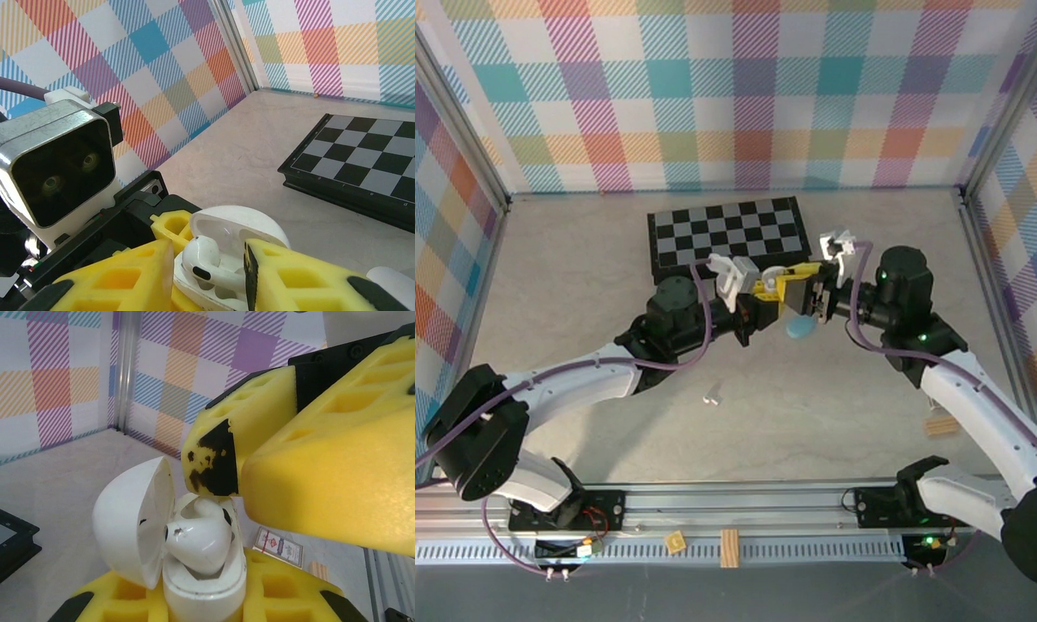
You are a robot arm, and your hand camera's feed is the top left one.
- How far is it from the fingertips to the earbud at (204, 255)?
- Approx. 0.8 cm.
